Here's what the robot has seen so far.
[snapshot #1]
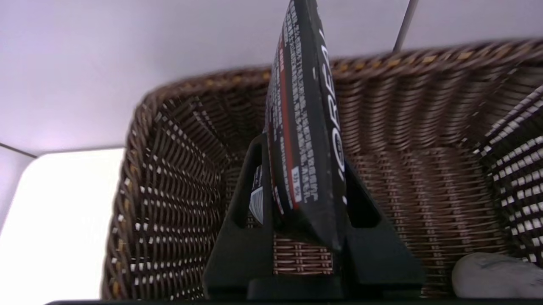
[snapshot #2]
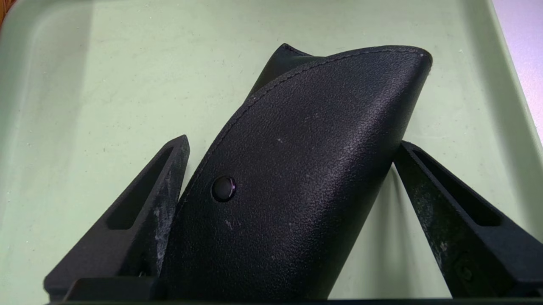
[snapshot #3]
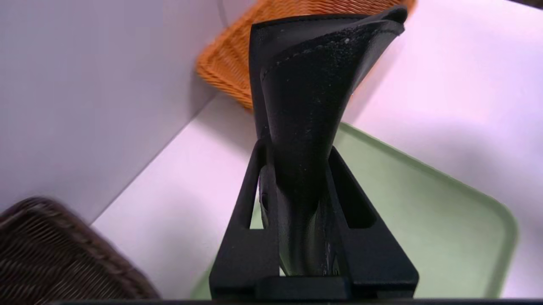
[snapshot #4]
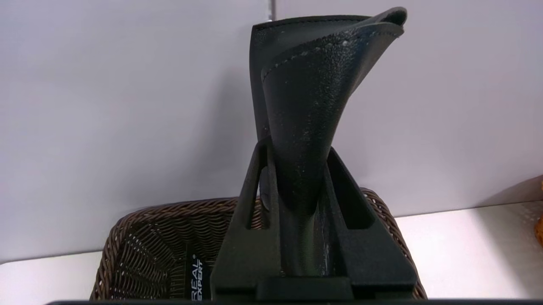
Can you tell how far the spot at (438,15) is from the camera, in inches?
The spot at (438,15) appears at a camera distance of 6.7 inches.

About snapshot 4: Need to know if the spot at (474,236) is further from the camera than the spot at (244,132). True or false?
True

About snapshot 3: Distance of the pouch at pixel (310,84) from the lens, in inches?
The pouch at pixel (310,84) appears at a camera distance of 3.3 inches.

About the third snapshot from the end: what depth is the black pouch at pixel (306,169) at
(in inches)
The distance from the camera to the black pouch at pixel (306,169) comes out to 3.4 inches.

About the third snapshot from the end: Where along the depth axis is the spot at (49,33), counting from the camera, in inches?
The spot at (49,33) has a depth from the camera of 6.6 inches.

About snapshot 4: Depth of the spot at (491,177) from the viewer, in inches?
The distance from the camera to the spot at (491,177) is 13.5 inches.

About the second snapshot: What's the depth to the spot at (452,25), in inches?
From where the picture was taken, the spot at (452,25) is about 6.0 inches away.

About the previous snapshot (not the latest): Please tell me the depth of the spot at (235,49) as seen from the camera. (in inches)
The camera depth at the spot at (235,49) is 15.8 inches.

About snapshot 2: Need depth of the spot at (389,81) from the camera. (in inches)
The spot at (389,81) has a depth from the camera of 3.7 inches.

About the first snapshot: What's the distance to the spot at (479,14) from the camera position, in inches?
The spot at (479,14) is at a depth of 6.0 inches.

